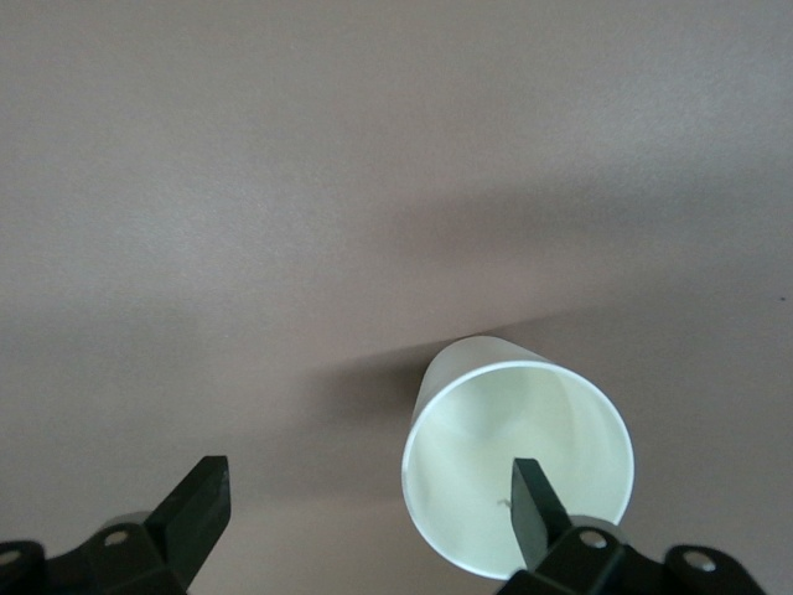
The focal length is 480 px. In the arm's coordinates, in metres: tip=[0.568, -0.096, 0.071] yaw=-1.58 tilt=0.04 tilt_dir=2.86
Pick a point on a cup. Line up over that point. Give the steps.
Cup: at (497, 403)
Spot straight below the gripper: (381, 406)
Gap right in the picture ≈ 0.057 m
Gap up in the picture ≈ 0.002 m
Picture right, in the arm's axes = (cos(yaw), sin(yaw)) = (cos(-1.58), sin(-1.58)) = (-0.009, -1.000)
Picture up, in the arm's axes = (-sin(yaw), cos(yaw)) = (1.000, -0.009)
Move = gap right · picture right + gap up · picture up = 0.057 · (-0.009, -1.000) + 0.002 · (1.000, -0.009) = (0.001, -0.057) m
Target = tip + move = (0.568, -0.096) + (0.001, -0.057) = (0.569, -0.153) m
Length of the move = √(0.001² + (-0.057)²) = 0.057 m
Lined up before moving (within 0.02 m)? 0.057 ≥ 0.02, so no
